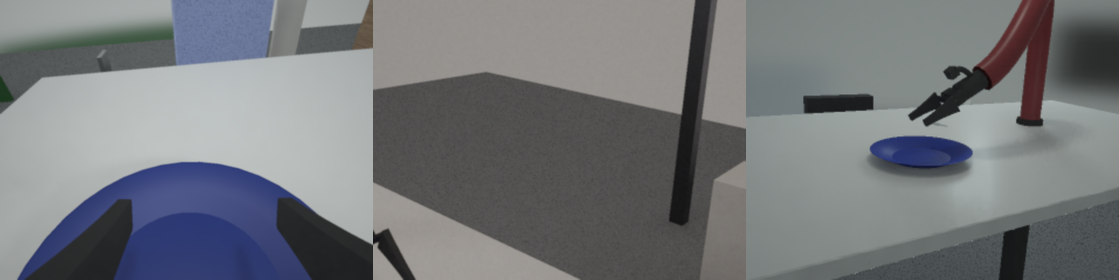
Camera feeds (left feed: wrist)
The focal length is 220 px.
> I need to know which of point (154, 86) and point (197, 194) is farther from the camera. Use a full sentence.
Of point (154, 86) and point (197, 194), the one with the larger depth is point (154, 86).
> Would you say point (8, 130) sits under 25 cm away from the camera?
no
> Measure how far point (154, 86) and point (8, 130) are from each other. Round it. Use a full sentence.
The distance of point (154, 86) from point (8, 130) is about 26 cm.
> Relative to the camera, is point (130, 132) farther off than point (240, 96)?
no
